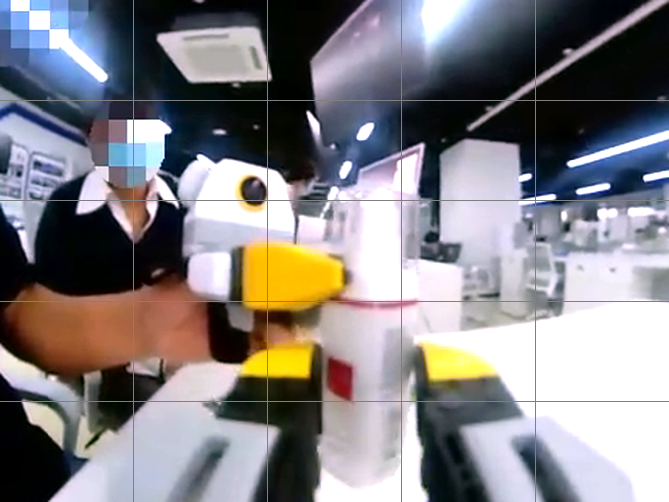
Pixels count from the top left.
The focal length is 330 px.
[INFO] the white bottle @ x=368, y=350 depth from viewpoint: 0.108 m
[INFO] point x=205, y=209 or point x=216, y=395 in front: point x=205, y=209
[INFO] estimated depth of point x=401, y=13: 0.609 m
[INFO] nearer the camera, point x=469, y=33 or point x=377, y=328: point x=377, y=328
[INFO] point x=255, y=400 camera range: 0.079 m
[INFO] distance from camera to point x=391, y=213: 0.111 m
